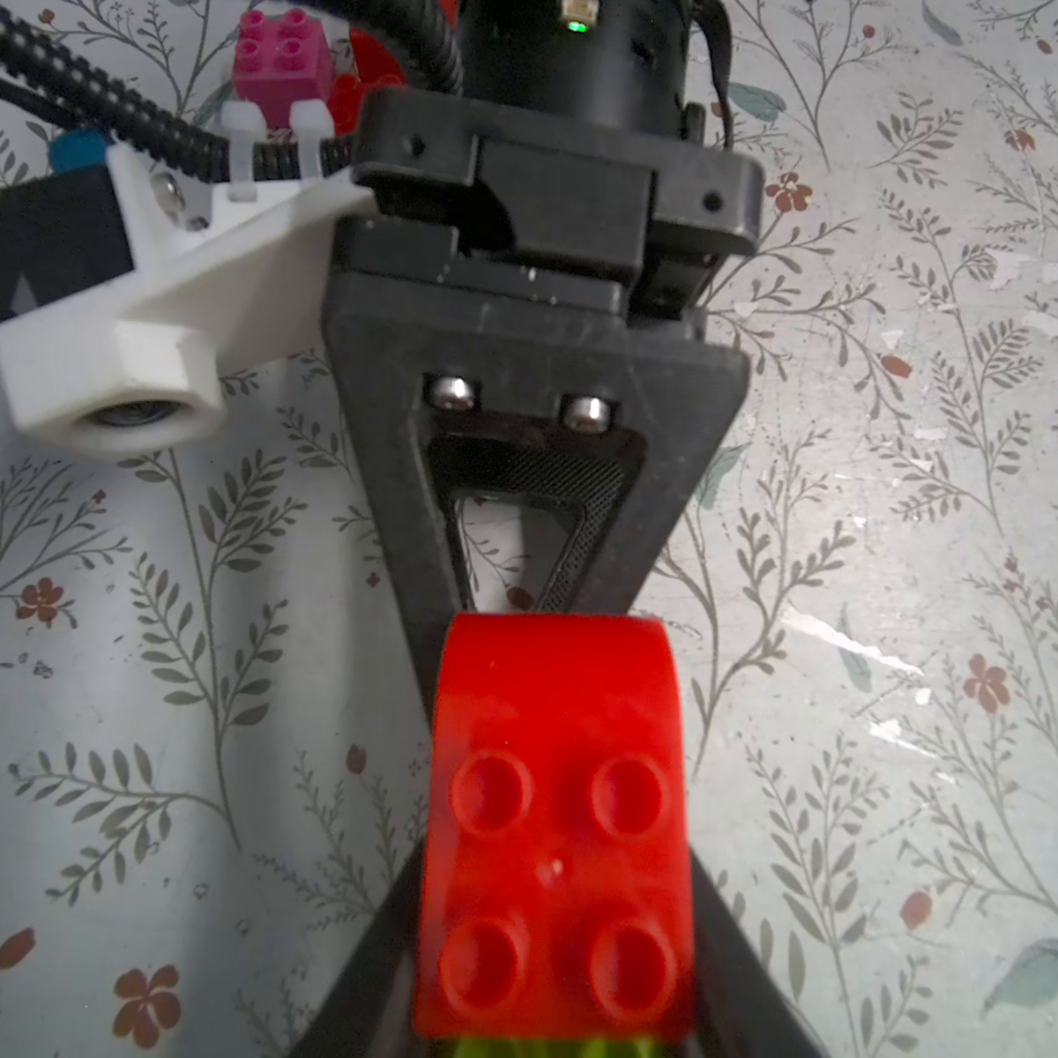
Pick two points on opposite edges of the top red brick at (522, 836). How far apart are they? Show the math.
True size ≈ 3.1 cm
Edges: (428, 836), (688, 836)
Apparent size = 688 − 428 = 260 px
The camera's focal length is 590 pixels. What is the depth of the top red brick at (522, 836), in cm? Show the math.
Depth = focal length × true size / apparent size = 590 × 3.1 / 260 = 7.0 cm
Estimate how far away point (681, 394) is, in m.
0.100
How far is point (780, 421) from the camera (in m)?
0.199
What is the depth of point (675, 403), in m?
0.101
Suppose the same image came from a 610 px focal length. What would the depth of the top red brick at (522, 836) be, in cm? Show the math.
Depth = focal length × true size / apparent size = 610 × 3.1 / 260 = 7.3 cm
